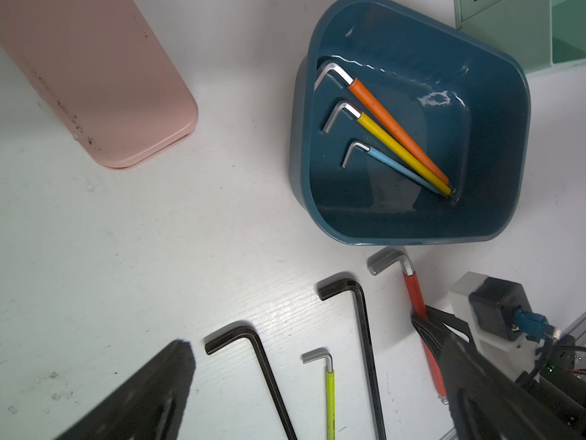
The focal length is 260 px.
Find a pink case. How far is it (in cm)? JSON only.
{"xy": [66, 21], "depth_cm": 14.5}
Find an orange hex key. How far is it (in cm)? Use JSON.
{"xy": [356, 86], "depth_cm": 24.1}
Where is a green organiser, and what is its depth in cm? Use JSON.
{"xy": [567, 9], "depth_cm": 27.6}
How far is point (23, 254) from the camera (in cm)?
16.9
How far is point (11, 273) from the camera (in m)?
0.17
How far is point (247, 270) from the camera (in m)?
0.23
